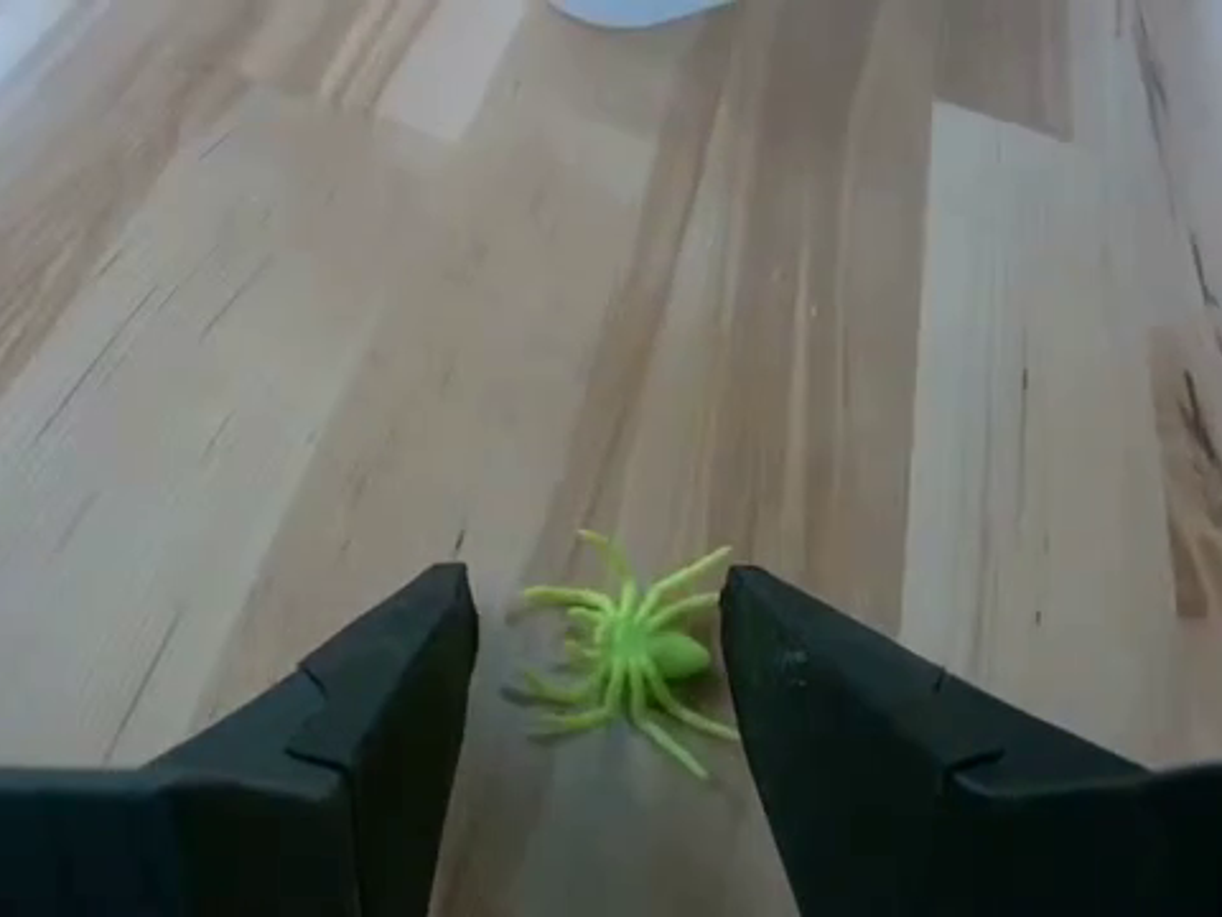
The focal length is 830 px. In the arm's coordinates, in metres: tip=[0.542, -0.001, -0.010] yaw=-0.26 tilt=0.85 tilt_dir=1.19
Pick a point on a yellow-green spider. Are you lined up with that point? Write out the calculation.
Yellow-green spider: pixel (622, 663)
Spot straight below the gripper: (598, 619)
Error right in the image ≈ 0.003 m
Error up in the image ≈ -0.006 m
Image right, in the arm's axes = (cos(yaw), sin(yaw)) = (cos(-0.26), sin(-0.26)) = (0.966, -0.257)
Image up, in the arm's axes = (-sin(yaw), cos(yaw)) = (0.257, 0.966)
Move = error right * image right + error up * image up = 0.003 * (0.966, -0.257) + (-0.006) * (0.257, 0.966) = (0.001, -0.007) m
New position = tip + move = (0.542, -0.001) + (0.001, -0.007) = (0.543, -0.008) m
Distance to move = sqrt(0.001^2 + (-0.007)^2) = 0.007 m
Lined up (within 0.02 m)? 0.007 < 0.02, so yes
